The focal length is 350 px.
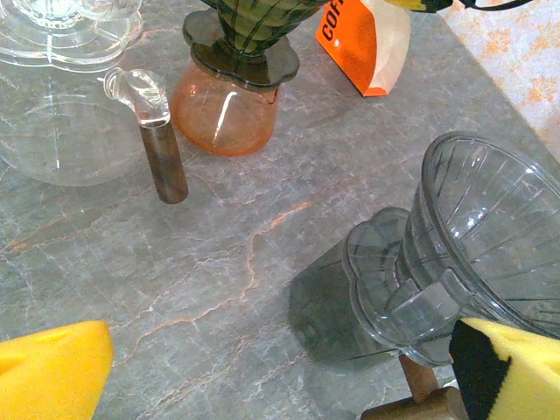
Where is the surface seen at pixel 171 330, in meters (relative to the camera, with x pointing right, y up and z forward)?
(-0.073, -0.083, 0.238)

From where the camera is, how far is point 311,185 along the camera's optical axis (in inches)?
14.00

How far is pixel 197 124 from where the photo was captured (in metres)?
0.32

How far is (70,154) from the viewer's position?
0.28m

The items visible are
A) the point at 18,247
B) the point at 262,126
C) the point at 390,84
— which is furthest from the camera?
the point at 390,84

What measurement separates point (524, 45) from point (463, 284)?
0.78 m

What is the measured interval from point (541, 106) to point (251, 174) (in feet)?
2.14

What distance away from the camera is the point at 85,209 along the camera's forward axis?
0.26 m

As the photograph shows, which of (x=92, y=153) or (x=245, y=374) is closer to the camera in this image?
(x=245, y=374)

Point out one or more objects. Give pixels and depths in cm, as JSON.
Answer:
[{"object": "orange filter packet", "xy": [357, 51], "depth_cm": 45.3}]

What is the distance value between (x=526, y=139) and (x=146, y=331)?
672 millimetres

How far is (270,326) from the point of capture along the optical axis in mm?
264

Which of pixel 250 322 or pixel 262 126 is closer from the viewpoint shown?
pixel 250 322

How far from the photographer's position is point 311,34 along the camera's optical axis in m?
0.52

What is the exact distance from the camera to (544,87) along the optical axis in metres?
0.65

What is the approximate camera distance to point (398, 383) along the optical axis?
277 millimetres

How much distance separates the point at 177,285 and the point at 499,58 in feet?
2.65

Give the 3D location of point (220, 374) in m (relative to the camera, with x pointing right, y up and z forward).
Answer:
(-0.038, -0.112, 0.235)
